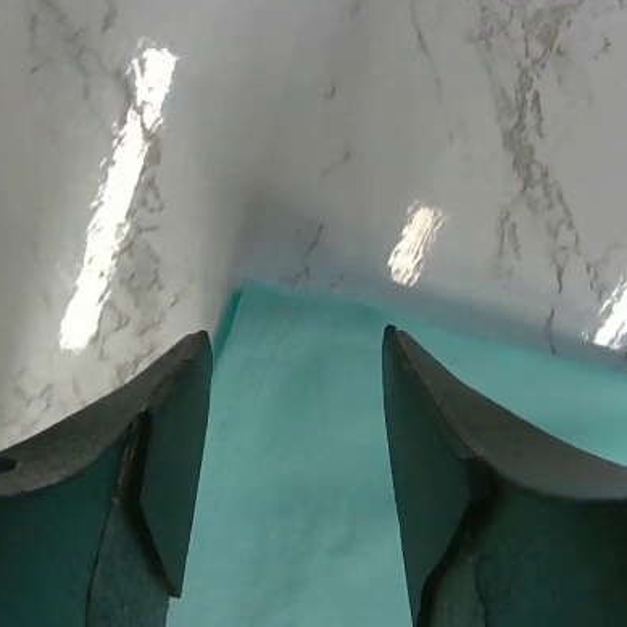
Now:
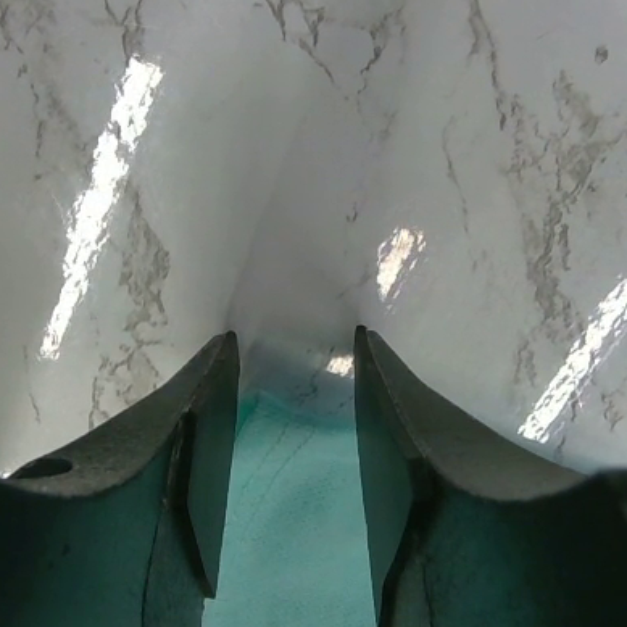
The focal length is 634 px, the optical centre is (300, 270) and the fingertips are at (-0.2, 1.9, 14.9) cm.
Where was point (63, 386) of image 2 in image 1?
[71, 278]
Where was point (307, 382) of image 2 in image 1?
[299, 263]
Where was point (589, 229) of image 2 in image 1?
[560, 94]
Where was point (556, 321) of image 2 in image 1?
[536, 190]
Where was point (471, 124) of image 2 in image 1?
out of view
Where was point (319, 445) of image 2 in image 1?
[316, 321]
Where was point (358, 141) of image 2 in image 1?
[330, 16]
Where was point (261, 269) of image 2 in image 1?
[248, 151]
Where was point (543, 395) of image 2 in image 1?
[529, 268]
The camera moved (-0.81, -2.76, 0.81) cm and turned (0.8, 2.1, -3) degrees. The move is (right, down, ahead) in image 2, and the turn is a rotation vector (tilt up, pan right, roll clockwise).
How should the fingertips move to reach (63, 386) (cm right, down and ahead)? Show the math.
In image 1: (71, 278)
Lens distortion: small
Corrected for the turn = (71, 278) rotated by (-0.8, -2.1, 3) degrees = (44, 274)
Shift in y = 274 - 386 = -112 px
Pixels from centre = 274 - 270 = 4 px
Depth = (focal length * move down - pixels from centre * move ahead) / shift = (634 * (-2.76) - 4 * 0.81) / (-112) = (-1749.84 - 3.24) / (-112) = -1753.08 / (-112) = 15.7 cm
Right of the camera = (x - centre x) * depth / focal length = (63 - 300) * 15.7 / 634 = -5.9 cm
Down from the camera = (y - centre y) * depth / focal length = (386 - 270) * 15.7 / 634 = 2.9 cm
Offset = (right, down, depth) - fingertips = (-5.9, 2.9, 15.7) - (-0.2, 1.9, 14.9) = (-5.7, 1.0, 0.8) cm
Between the fingers? no
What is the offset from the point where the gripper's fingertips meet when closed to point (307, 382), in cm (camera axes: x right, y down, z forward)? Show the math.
In image 1: (299, 263)
Lens distortion: small
Corrected for the turn = (299, 263) rotated by (-0.8, -2.1, 3) degrees = (276, 271)
Shift in y = 271 - 382 = -111 px
Pixels from centre = 271 - 270 = 1 px
Depth = (focal length * move down - pixels from centre * move ahead) / shift = (634 * (-2.76) - 1 * 0.81) / (-111) = (-1749.84 - 0.81) / (-111) = -1750.65 / (-111) = 15.8 cm
Right of the camera = (x - centre x) * depth / focal length = (307 - 300) * 15.8 / 634 = 0.2 cm
Down from the camera = (y - centre y) * depth / focal length = (382 - 270) * 15.8 / 634 = 2.8 cm
Offset = (right, down, depth) - fingertips = (0.2, 2.8, 15.8) - (-0.2, 1.9, 14.9) = (0.4, 0.9, 0.9) cm
Between the fingers? maybe
